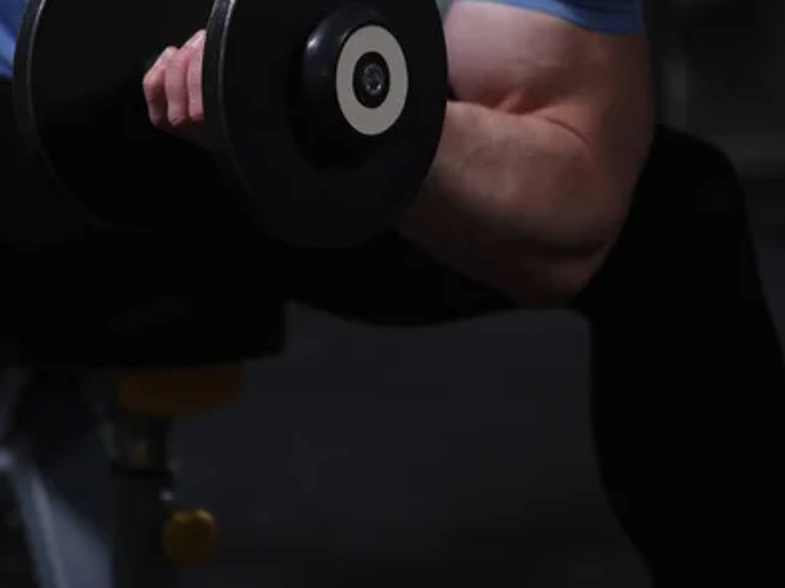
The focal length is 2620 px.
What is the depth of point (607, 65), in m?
2.109
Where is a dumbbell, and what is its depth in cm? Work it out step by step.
Pixel: (263, 81)
Edges: (15, 73), (447, 85)
Size in pixels = sqrt((447 - 15)^2 + (85 - 73)^2) = 432 px
Physical size: about 29.7 cm
Distance from the camera = focal length * physical size / size in pixels = 2620 * 29.7 / 432 = 180.1 cm
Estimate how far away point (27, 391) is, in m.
2.217
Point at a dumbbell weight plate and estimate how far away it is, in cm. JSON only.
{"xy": [335, 97], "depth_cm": 174.5}
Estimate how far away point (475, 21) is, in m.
2.081
